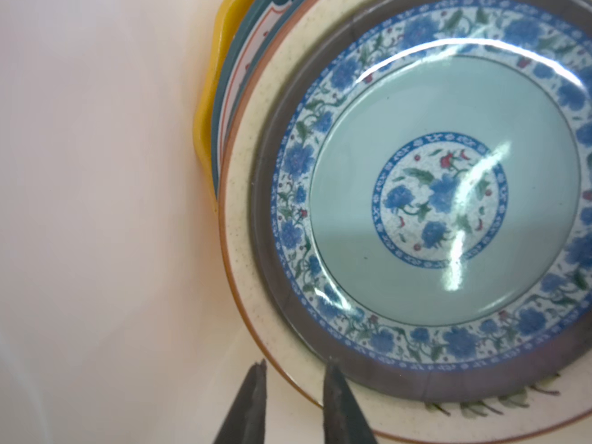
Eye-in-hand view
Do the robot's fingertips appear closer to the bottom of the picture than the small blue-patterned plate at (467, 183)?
yes
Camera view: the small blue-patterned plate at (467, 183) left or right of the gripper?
right
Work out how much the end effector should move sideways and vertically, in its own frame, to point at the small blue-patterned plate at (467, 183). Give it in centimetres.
right by 7.2 and up by 3.9
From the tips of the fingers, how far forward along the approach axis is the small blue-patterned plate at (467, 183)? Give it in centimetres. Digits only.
5.5
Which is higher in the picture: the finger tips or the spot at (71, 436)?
the finger tips
